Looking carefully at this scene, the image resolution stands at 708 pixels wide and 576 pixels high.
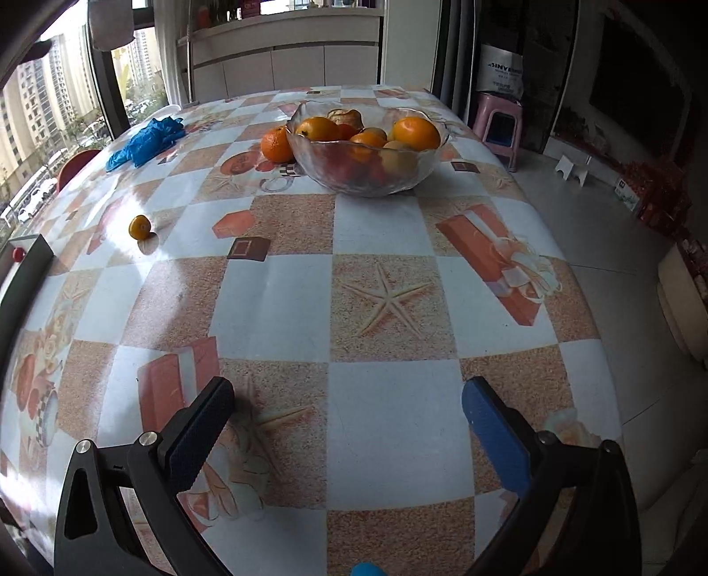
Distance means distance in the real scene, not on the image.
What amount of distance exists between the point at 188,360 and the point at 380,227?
0.457 feet

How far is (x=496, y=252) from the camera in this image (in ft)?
0.518

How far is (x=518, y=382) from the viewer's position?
11.1 centimetres

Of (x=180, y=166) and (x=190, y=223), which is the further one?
(x=180, y=166)

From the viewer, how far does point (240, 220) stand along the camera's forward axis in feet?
0.579

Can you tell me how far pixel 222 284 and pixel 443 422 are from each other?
136 millimetres

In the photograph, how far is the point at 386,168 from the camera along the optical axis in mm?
155

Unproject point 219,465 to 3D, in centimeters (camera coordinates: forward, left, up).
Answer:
(9.2, 5.5, -7.0)

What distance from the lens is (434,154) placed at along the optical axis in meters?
0.159

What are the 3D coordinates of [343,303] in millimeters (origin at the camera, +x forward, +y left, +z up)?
(139, 2, 0)

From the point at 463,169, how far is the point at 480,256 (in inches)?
4.49

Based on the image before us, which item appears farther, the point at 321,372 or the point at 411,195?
the point at 411,195

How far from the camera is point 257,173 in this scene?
0.706ft

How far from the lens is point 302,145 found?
15.5cm

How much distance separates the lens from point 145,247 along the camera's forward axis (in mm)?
165

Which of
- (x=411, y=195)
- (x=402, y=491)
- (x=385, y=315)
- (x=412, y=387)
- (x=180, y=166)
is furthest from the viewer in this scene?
(x=180, y=166)

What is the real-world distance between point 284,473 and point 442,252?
0.147 m
